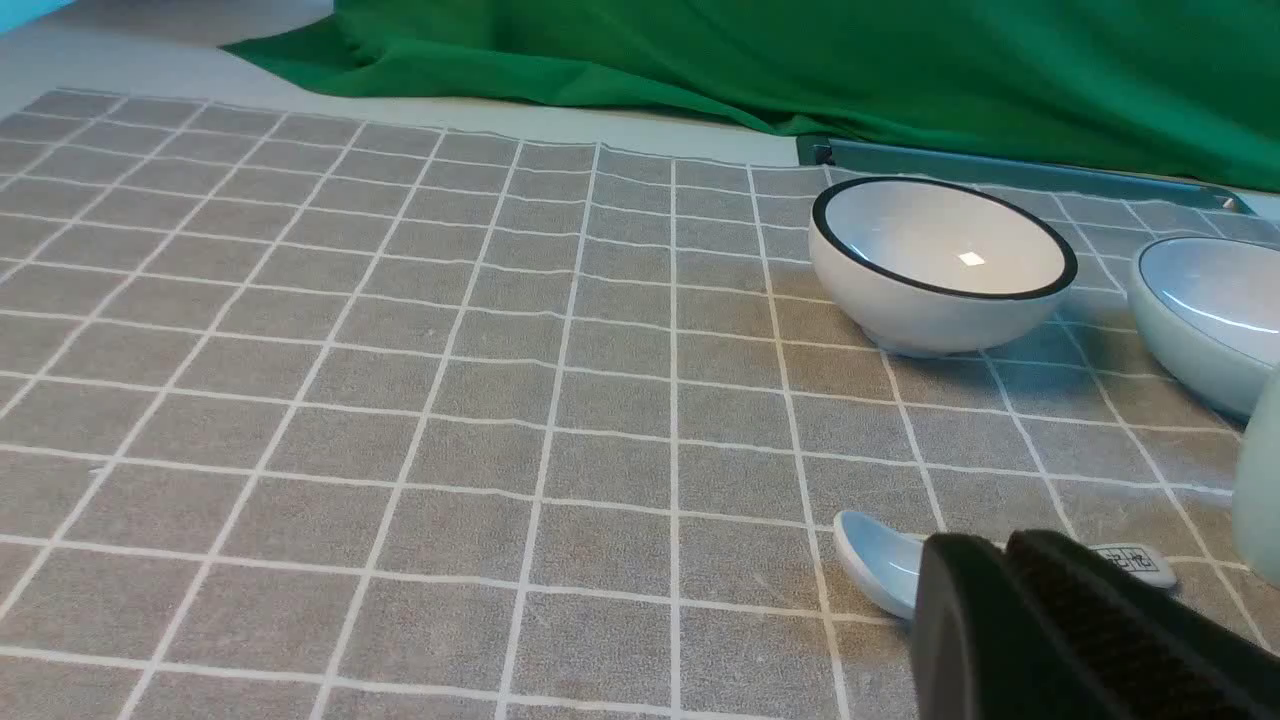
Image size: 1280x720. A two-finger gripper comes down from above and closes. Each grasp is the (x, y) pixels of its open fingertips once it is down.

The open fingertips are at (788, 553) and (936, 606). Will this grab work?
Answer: Yes

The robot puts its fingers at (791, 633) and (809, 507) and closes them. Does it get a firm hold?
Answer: No

